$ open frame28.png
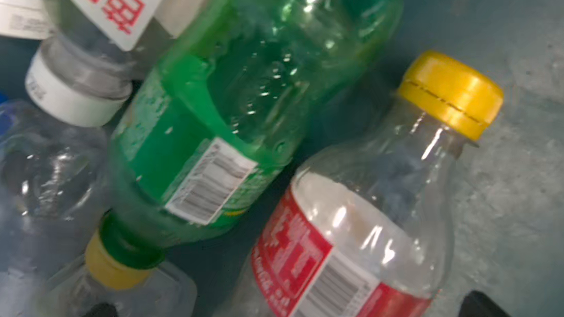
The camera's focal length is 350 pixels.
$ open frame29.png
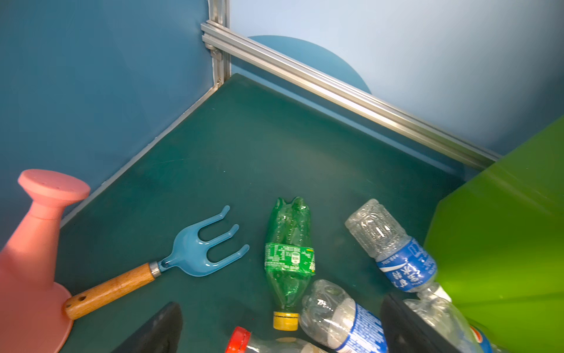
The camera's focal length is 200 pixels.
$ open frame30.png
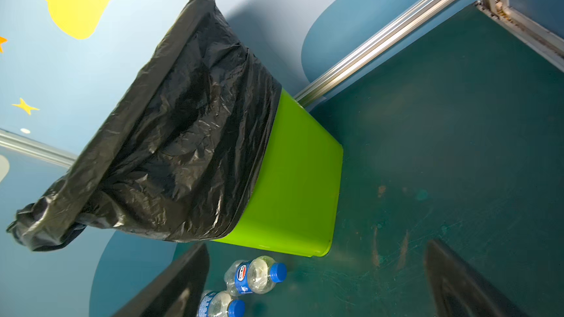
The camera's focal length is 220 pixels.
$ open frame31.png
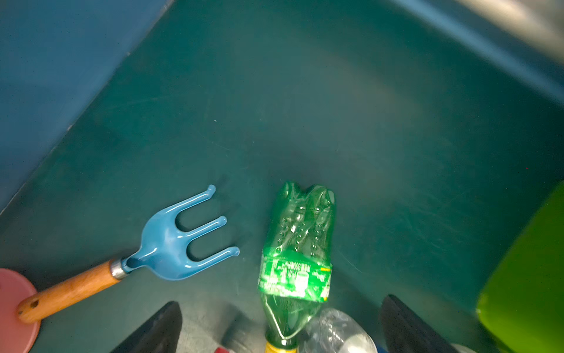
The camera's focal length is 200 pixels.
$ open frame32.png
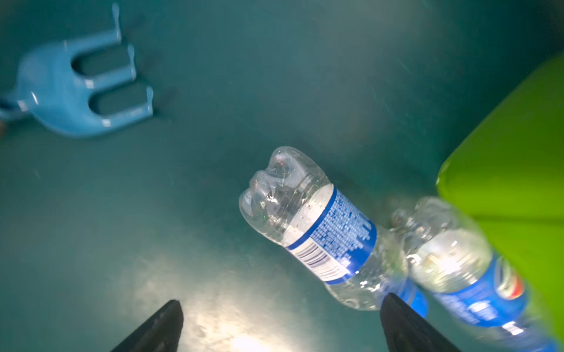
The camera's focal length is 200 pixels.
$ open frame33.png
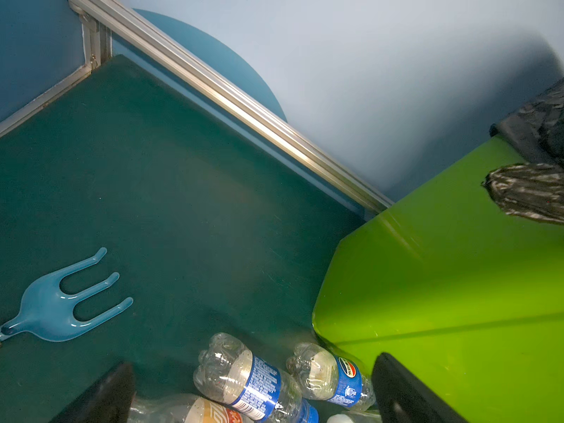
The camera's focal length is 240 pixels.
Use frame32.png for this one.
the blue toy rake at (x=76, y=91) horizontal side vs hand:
left
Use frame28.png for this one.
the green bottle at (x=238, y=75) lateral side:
left
